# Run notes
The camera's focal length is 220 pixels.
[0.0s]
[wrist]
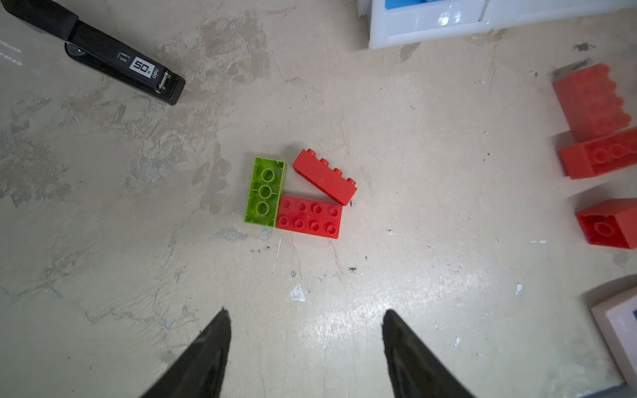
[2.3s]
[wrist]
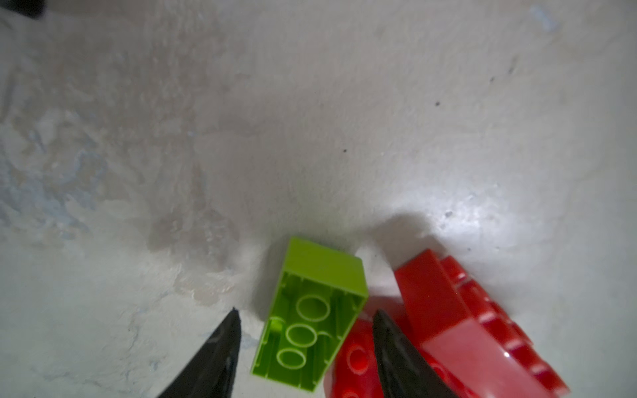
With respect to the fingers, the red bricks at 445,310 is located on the right.
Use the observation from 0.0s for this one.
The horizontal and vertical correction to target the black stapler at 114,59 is 0.185 meters left and 0.099 meters up.
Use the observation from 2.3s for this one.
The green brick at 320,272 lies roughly 0.028 meters from the fingertips.
